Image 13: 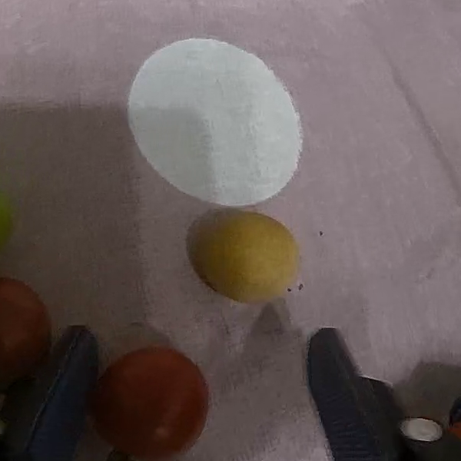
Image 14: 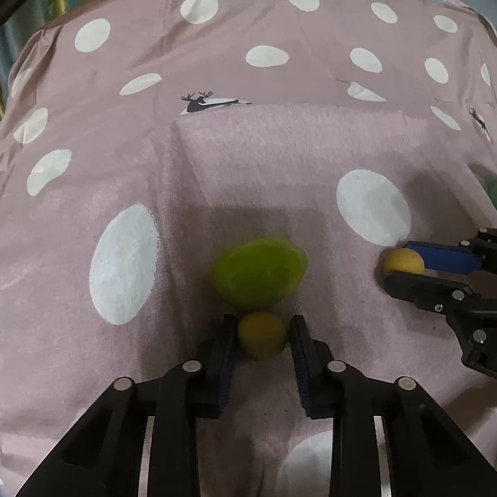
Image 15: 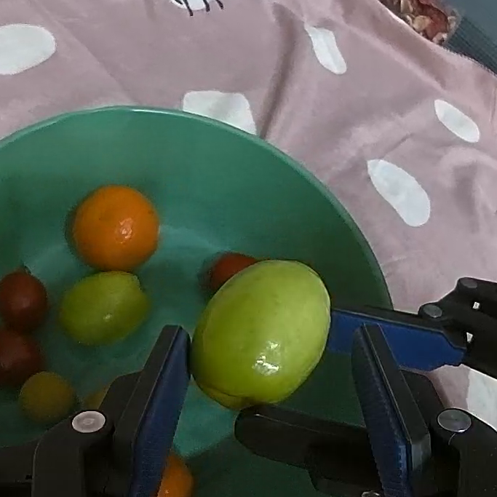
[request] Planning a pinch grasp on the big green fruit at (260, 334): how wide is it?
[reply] 3.4 cm.
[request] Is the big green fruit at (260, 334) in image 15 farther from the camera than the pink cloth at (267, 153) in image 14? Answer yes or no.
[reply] No.
